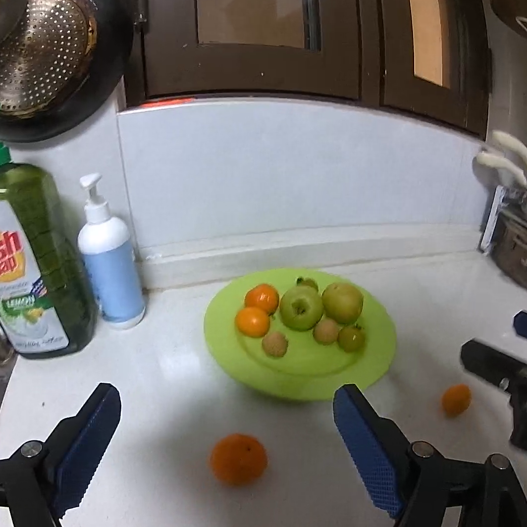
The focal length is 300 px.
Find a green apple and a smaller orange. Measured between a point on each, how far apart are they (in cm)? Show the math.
Green apple: pixel (300, 305), depth ≈ 32.3 cm
Smaller orange: pixel (253, 320), depth ≈ 32.4 cm
Gap across the image ≈ 5.3 cm
Depth gap = 32.4 − 32.3 = 0.1 cm
Distance = √(gap across the image² + depth gap²) = √(5.3² + 0.1²) = 5.3 cm
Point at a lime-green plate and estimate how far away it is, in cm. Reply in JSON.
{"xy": [311, 372], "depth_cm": 29.3}
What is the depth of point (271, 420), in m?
0.258
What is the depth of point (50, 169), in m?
0.306
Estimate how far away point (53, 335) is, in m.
0.300
